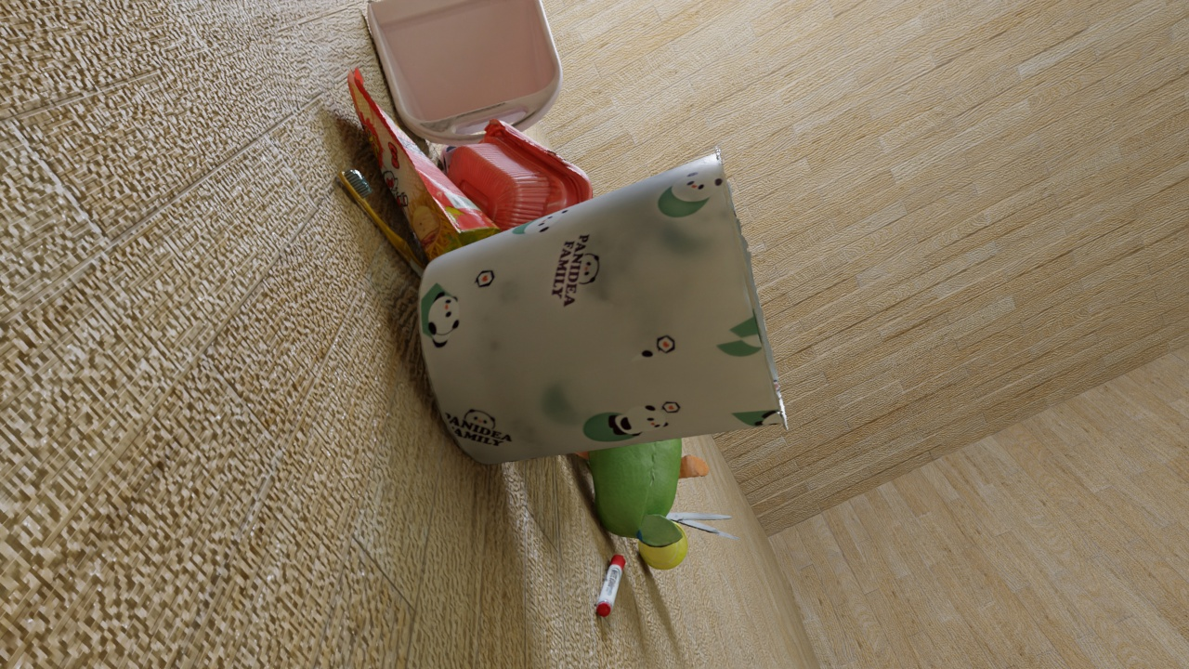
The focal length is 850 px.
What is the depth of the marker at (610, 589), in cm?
87.2
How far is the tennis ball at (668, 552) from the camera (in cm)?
110.3
